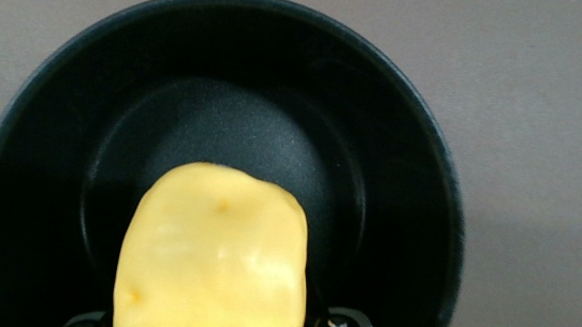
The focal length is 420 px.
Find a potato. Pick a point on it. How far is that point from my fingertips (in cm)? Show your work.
Where the fingertips would meet: at (225, 285), depth: about 16.4 cm
Potato: at (212, 282), depth: about 10.6 cm
Ahead = object depth - fingertip depth = 10.6 - 16.4 = -5.8 cm
Right of the fingertips: about 0.0 cm
Down from the fingertips: about -2.2 cm
Distance = sqrt(ahead^2 + right^2 + down^2) = sqrt((-5.8)^2 + 0.0^2 + (-2.2)^2) = 6.2 cm
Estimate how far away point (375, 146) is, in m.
0.196
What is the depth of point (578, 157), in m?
0.237
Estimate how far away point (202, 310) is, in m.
0.104
